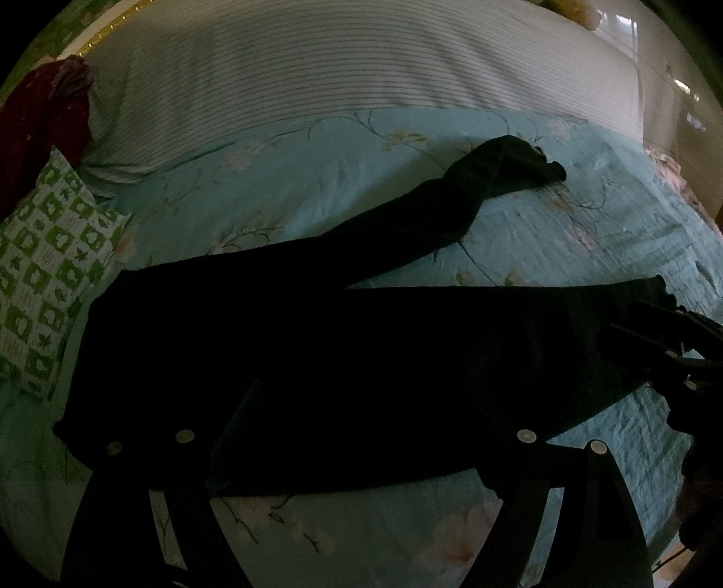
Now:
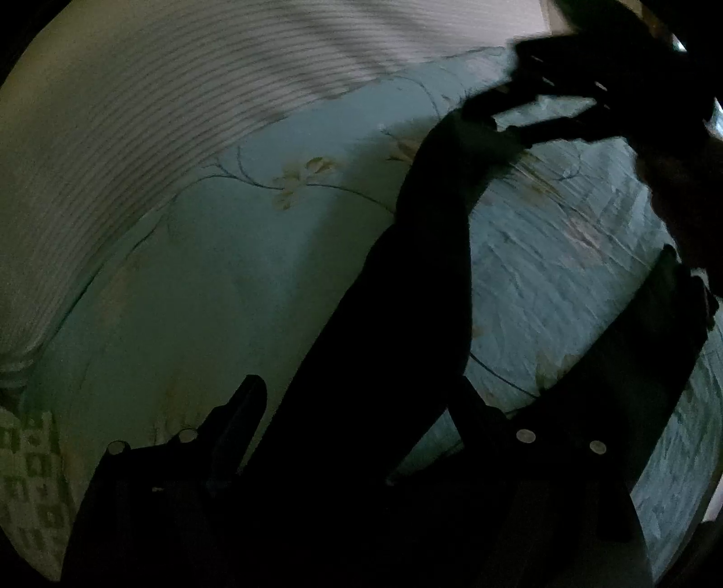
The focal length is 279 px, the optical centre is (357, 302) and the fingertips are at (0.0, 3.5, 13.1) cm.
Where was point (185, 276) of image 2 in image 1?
[308, 158]
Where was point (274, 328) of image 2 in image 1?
[352, 198]
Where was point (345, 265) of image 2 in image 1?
[408, 184]
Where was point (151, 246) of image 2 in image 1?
[291, 138]
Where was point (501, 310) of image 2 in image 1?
[495, 240]
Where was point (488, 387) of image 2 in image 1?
[468, 269]
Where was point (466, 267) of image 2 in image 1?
[479, 205]
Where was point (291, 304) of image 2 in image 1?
[367, 192]
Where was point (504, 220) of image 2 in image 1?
[523, 207]
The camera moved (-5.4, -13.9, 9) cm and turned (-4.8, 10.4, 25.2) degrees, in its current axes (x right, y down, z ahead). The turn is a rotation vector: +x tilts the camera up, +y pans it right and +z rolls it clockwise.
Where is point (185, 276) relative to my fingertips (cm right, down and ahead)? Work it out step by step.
Same point in image 1: (308, 158)
Lens distortion: too large to triangulate
Estimated depth ≈ 20.2 cm
Right of the camera ≈ -14.6 cm
Down from the camera ≈ -2.2 cm
From the fingertips = (right, down, depth) - fingertips = (-14.6, -2.2, 20.2) - (0.0, 3.5, 13.1) = (-14.6, -5.7, 7.1) cm
Between the fingers? no
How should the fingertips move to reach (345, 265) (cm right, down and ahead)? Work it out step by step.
Same point in image 1: (408, 184)
Lens distortion: too large to triangulate
Estimated depth ≈ 20.5 cm
Right of the camera = (x - centre x) × depth / focal length = (345 - 357) × 20.5 / 279 = -0.9 cm
Down from the camera = (y - centre y) × depth / focal length = (265 - 302) × 20.5 / 279 = -2.7 cm
From the fingertips = (right, down, depth) - fingertips = (-0.9, -2.7, 20.5) - (0.0, 3.5, 13.1) = (-0.9, -6.2, 7.4) cm
Between the fingers? no
